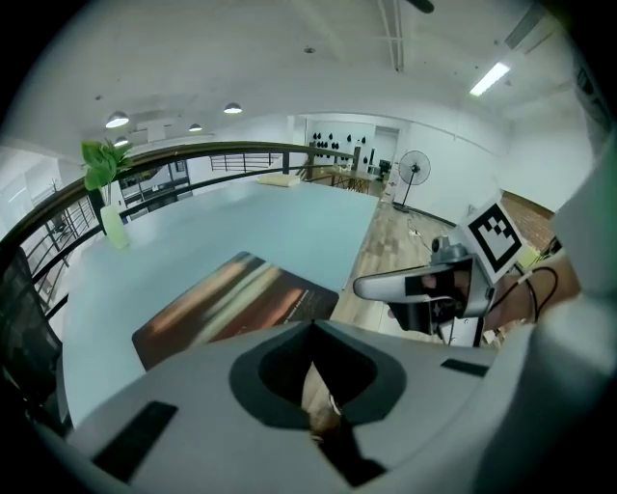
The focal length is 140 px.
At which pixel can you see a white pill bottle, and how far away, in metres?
White pill bottle not found.

Give me the depth of point (408, 193). I need it in metres. Number only.
3.26

Locate a railing with one point.
(192, 155)

